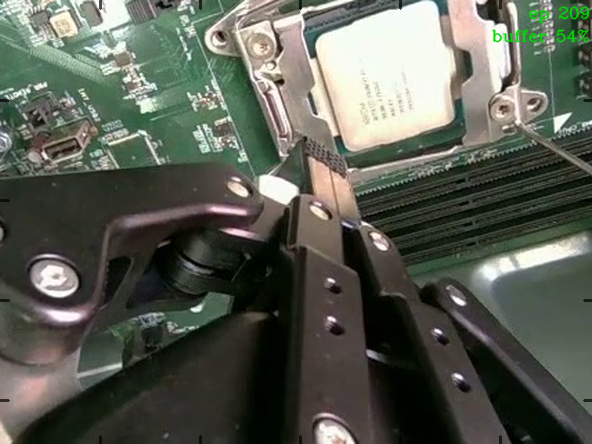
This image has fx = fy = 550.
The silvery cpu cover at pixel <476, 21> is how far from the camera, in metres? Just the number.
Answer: 0.161
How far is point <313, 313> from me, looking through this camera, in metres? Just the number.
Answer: 0.085
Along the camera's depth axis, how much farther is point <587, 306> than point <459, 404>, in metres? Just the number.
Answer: 0.124
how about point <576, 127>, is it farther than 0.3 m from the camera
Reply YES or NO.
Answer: NO
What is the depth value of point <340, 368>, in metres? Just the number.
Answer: 0.077
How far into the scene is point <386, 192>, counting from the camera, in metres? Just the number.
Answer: 0.209
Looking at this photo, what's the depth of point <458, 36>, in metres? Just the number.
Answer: 0.164
